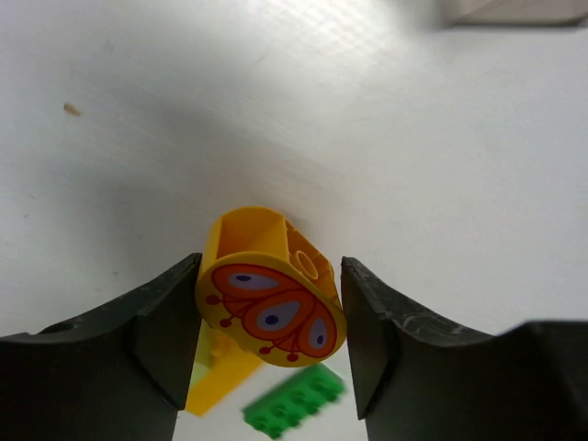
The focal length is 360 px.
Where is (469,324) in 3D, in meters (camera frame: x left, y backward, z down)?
(-0.117, -0.229, 0.065)

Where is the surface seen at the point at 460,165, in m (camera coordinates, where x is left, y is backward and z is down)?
(-0.085, -0.175, -0.028)

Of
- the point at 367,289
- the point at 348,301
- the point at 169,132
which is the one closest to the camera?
the point at 367,289

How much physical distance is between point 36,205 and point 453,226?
0.20m

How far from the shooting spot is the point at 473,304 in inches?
8.70

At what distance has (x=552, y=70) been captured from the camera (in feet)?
0.52

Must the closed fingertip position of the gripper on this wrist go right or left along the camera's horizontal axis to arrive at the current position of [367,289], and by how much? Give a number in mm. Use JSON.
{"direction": "right", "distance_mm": 29}

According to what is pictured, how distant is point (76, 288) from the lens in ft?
0.59

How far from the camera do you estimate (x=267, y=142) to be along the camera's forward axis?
0.516 ft

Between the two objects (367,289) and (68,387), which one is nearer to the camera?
(68,387)

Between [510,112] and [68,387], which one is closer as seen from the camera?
[68,387]

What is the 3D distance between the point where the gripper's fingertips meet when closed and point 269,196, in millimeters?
36

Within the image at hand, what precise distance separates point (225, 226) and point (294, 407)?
14.6 centimetres

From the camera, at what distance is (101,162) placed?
0.15 meters

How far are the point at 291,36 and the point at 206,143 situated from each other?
0.181 ft

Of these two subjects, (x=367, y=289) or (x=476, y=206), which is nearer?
(x=367, y=289)

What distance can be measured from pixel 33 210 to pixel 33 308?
57mm

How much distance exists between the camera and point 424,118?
161 millimetres

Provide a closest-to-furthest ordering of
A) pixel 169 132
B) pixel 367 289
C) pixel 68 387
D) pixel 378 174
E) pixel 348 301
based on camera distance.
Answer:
pixel 68 387 < pixel 367 289 < pixel 348 301 < pixel 169 132 < pixel 378 174

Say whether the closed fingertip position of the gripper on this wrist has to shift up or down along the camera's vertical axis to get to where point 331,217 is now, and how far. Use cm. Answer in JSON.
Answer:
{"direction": "up", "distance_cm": 2.0}

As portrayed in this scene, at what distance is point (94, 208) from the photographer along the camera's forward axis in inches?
6.34

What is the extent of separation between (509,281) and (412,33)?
6.19 inches

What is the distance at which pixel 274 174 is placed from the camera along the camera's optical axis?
0.17m

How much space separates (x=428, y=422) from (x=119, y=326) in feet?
0.20

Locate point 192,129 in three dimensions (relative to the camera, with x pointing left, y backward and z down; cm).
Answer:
(4.0, -15.0, -4.0)

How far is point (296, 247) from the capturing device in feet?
0.50

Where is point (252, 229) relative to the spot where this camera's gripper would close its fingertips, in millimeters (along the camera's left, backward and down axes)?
(9, -1, -15)
